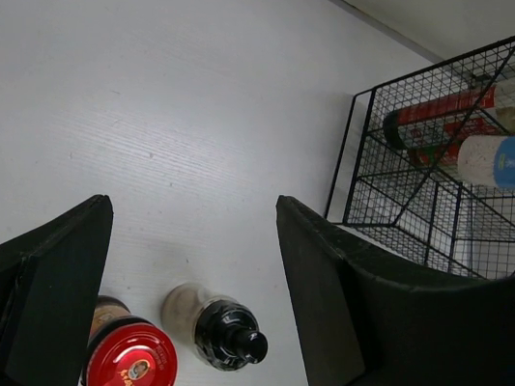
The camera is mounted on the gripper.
**Question:** how much to nudge the hand left or right for the cream black-capped bottle
Tell me briefly.
**Answer:** 0.5 cm right, approximately.

**Question:** Is the gripper going to be short of the cream black-capped bottle even after moving 0.85 cm in the direction it points?
**Answer:** Yes

**Question:** What side-to-side motion aligns the claw with the red-lidded jar? Tell me briefly.
**Answer:** Close to 4.8 cm left.

**Question:** How far is the red-lidded jar from me, looking through this camera? Tell me briefly.
**Answer:** About 26.2 cm from the camera.

